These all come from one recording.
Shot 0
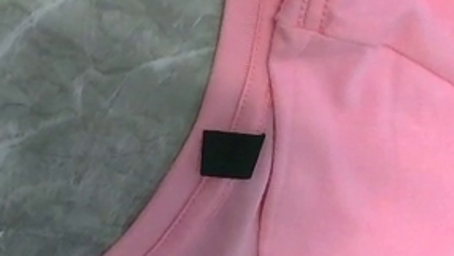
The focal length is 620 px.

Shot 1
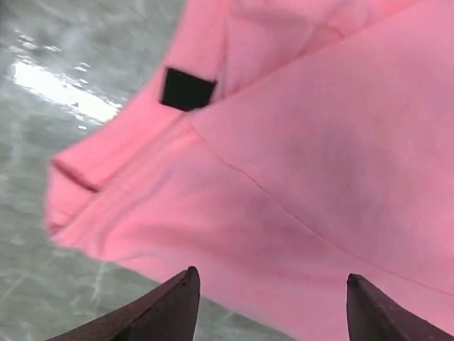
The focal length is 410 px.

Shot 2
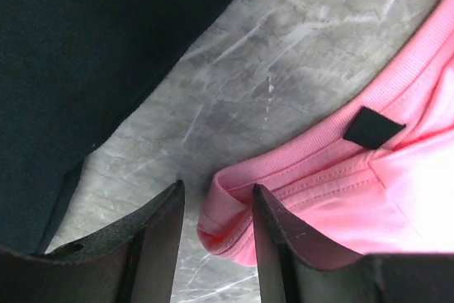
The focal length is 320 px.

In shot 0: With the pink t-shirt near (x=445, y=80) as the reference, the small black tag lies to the left in the picture.
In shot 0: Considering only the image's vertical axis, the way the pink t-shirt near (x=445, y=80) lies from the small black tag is up.
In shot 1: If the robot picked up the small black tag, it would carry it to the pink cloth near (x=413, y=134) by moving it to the right in the frame.
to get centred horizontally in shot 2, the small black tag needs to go left.
